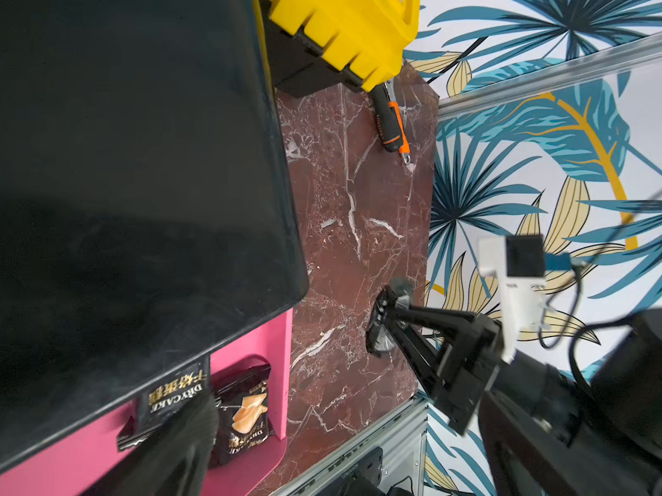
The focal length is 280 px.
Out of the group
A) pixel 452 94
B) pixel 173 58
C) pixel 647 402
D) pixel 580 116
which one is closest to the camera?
pixel 173 58

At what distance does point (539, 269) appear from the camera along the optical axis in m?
0.20

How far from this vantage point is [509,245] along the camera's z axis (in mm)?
210

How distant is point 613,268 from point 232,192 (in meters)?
0.67

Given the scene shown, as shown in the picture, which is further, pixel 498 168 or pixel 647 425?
pixel 498 168

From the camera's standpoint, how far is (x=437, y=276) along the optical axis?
0.73 meters

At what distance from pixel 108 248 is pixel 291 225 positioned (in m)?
0.08

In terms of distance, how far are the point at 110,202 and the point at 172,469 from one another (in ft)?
0.28

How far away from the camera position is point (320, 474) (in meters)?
0.46

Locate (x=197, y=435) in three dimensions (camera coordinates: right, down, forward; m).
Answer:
(-0.041, 0.054, 0.088)

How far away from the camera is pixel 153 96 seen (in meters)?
0.11

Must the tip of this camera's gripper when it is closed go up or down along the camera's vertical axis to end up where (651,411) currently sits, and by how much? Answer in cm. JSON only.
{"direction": "down", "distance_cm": 3.4}

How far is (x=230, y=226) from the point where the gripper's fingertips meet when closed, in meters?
0.09

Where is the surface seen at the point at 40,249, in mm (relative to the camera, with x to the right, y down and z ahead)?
(-92, 0, 93)

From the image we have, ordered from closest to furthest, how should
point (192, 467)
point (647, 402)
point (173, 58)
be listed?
point (192, 467)
point (173, 58)
point (647, 402)

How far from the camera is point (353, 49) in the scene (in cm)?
24.4

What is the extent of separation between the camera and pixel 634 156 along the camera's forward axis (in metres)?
0.47

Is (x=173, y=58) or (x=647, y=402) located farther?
(x=647, y=402)

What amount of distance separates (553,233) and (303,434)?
0.60 metres

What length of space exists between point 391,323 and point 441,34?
524 mm

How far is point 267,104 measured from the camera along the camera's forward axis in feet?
0.48

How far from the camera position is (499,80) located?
61.8 cm

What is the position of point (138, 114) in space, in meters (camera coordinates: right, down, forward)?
(-0.073, -0.047, 0.109)

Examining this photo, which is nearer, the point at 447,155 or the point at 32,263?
the point at 32,263

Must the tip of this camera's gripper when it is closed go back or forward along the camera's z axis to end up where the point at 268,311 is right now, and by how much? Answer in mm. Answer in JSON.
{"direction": "forward", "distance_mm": 58}

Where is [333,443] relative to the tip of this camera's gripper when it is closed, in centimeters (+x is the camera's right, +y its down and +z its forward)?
(0.0, 26.6, 38.6)

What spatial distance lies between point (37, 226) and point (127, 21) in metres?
0.07
